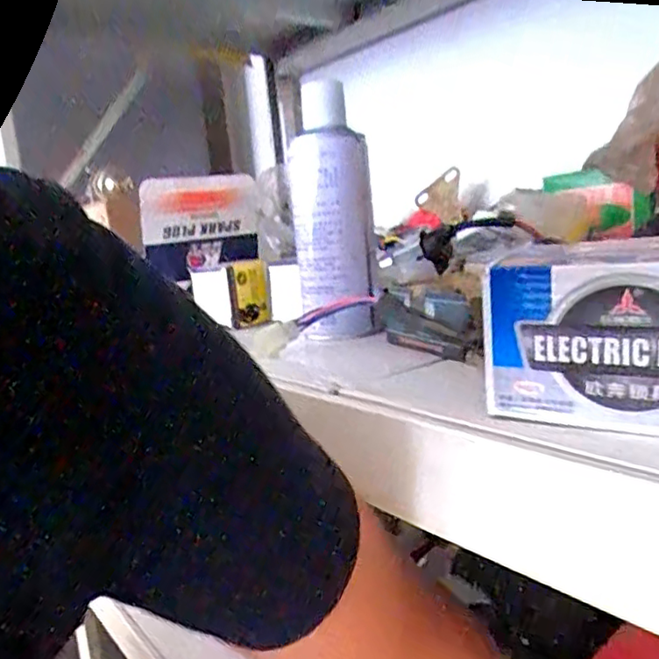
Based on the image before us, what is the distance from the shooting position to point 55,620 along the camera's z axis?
0.40m

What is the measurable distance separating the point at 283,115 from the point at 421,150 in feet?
1.05

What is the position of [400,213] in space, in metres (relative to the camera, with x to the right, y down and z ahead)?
(0.139, -0.225, 1.191)

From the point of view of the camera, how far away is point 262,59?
1178 mm

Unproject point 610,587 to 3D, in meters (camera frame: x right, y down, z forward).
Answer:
(0.095, 0.087, 0.207)

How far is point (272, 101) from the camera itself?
1.19 meters

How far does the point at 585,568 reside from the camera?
0.21m

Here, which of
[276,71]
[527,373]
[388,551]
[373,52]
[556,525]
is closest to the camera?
[556,525]

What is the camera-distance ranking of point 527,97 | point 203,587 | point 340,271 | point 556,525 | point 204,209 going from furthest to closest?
point 204,209, point 527,97, point 340,271, point 203,587, point 556,525

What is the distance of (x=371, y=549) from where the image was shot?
31.1 cm

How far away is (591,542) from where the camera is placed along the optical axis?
212mm

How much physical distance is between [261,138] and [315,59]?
245 mm

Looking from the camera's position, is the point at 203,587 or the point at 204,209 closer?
the point at 203,587

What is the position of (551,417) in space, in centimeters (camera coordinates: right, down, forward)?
(9.0, 3.6, 25.0)

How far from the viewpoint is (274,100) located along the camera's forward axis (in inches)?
46.41

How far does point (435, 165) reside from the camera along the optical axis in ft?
3.36

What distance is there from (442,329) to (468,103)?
1.575 feet

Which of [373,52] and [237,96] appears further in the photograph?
[237,96]

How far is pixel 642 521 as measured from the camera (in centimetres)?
19.7

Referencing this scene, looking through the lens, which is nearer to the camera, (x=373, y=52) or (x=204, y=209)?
(x=204, y=209)

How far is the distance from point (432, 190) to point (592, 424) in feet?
2.18

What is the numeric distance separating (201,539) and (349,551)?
0.346 ft

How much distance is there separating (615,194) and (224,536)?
1.654 feet
